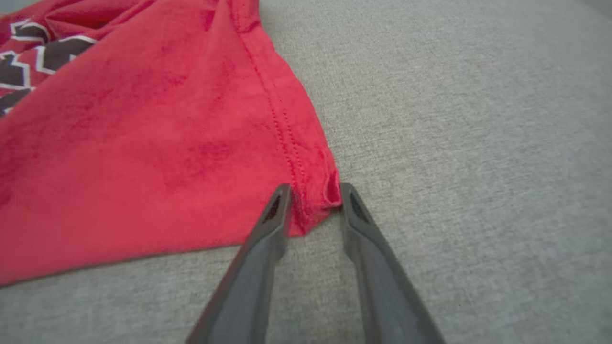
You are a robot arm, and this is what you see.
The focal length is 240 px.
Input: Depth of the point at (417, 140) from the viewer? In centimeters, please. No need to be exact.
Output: 12 centimeters
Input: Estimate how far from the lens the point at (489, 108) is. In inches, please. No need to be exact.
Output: 5 inches
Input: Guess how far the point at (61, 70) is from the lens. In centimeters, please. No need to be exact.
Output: 12 centimeters
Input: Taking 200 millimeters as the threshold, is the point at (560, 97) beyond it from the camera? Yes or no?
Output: no
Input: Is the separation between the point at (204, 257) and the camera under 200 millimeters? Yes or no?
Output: yes
